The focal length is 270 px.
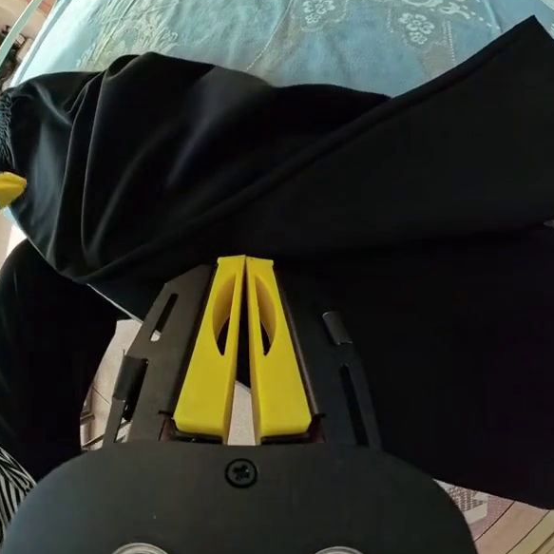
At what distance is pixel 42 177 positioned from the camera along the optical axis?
1.010ft

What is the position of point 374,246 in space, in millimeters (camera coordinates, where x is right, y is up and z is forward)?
(79, 24, 209)

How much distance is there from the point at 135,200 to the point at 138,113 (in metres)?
0.104

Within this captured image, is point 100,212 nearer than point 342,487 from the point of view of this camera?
No

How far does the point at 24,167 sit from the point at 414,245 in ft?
1.983

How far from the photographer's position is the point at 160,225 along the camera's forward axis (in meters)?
0.257

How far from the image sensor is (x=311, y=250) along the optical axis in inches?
8.71

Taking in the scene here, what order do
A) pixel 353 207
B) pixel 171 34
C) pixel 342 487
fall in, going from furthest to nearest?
pixel 171 34, pixel 353 207, pixel 342 487

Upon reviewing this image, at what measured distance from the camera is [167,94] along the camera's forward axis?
24.3 cm

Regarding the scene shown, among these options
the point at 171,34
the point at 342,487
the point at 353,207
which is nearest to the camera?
the point at 342,487

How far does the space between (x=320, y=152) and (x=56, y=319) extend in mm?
472

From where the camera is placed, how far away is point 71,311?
15.09 inches

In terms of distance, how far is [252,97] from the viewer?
203 millimetres

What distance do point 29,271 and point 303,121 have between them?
47.8 cm

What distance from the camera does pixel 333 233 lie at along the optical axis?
0.214 metres

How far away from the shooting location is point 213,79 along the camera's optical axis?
23.4 centimetres

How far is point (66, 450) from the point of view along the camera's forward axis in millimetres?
297

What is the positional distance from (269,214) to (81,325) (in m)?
0.420

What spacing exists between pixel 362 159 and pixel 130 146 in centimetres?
24.5

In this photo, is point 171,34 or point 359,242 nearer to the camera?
point 359,242

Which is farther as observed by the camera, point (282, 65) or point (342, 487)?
point (282, 65)

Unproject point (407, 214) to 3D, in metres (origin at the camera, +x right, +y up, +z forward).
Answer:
(0.104, 0.048, 0.197)

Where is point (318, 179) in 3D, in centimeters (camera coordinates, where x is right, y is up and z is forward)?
(3.6, 8.1, 21.5)
